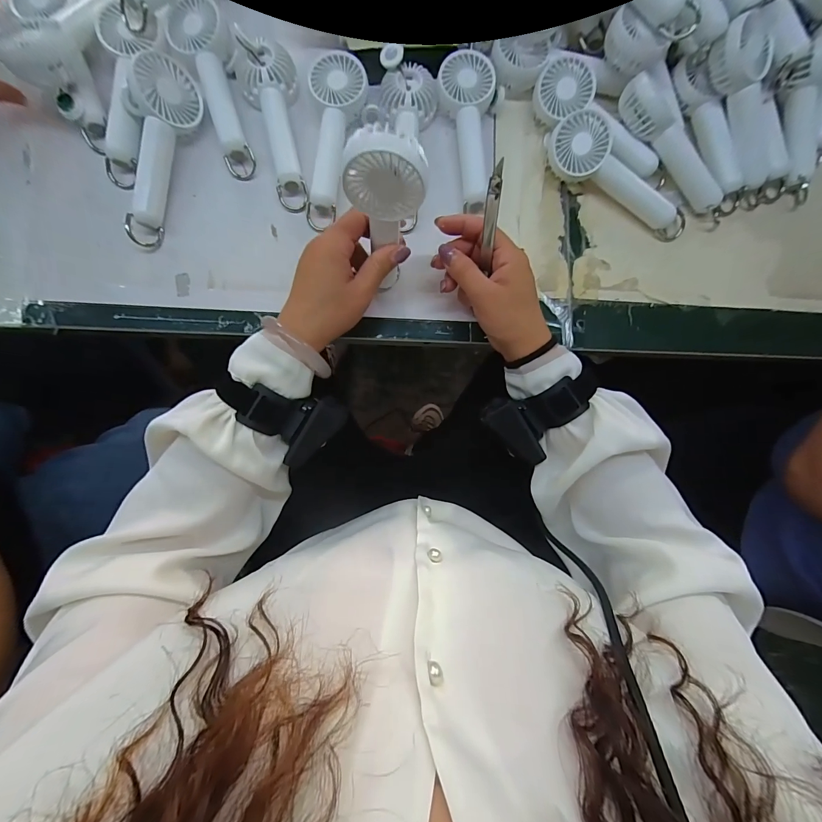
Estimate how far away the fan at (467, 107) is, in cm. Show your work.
Edge pixels: (466, 49), (466, 213)
Actual span ~ 16.7 cm
Apparent span = 213 - 49 = 164 px
Focal length ~ 360 px
Distance from the camera = focal length * actual span / apparent span = 360 * 16.7 / 164 = 36.7 cm
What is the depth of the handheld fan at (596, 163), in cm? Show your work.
Edge pixels: (571, 113), (669, 240)
Actual span ~ 16.2 cm
Apparent span = sqrt((669 - 571)**2 + (240 - 113)**2) = 160 px
Distance from the camera = focal length * actual span / apparent span = 360 * 16.2 / 160 = 36.5 cm
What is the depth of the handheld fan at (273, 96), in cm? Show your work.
Edge pixels: (235, 22), (302, 211)
Actual span ~ 19.5 cm
Apparent span = sqrt((302 - 235)**2 + (211 - 22)**2) = 201 px
Distance from the camera = focal length * actual span / apparent span = 360 * 19.5 / 201 = 34.9 cm
